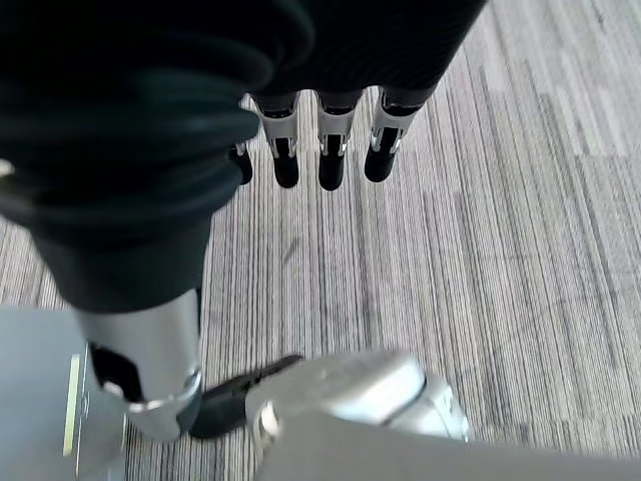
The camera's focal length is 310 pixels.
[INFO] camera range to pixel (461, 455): 10.1 centimetres
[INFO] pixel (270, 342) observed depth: 46.2 centimetres
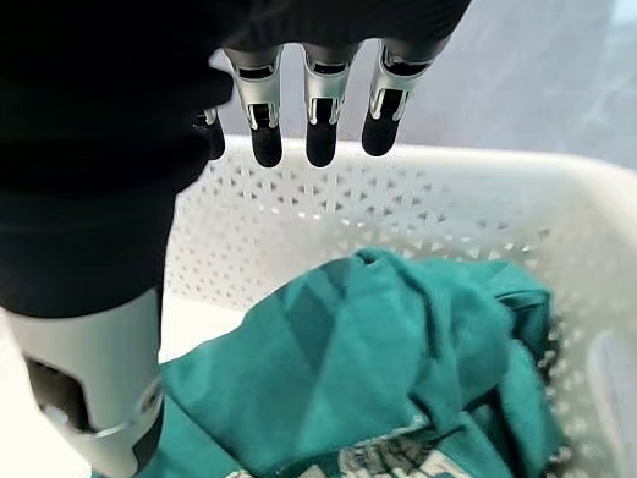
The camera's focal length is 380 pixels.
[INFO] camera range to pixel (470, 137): 43.6 centimetres
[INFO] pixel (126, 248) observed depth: 5.6 centimetres
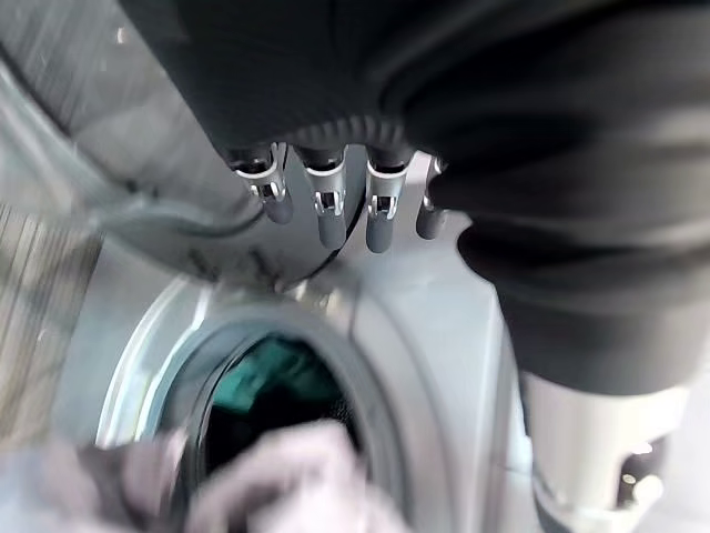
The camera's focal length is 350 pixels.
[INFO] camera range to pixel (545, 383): 7.2 centimetres
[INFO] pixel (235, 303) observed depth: 38.8 centimetres
